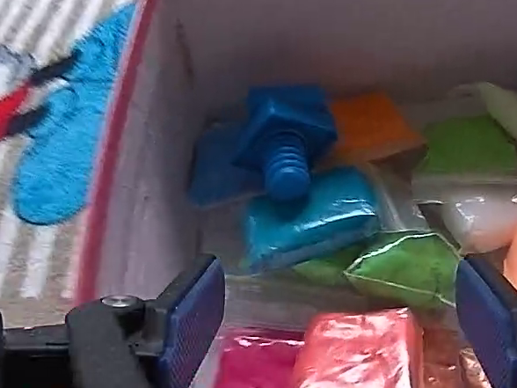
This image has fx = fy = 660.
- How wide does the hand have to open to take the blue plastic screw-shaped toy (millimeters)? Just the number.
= 35
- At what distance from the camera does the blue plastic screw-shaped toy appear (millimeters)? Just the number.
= 259
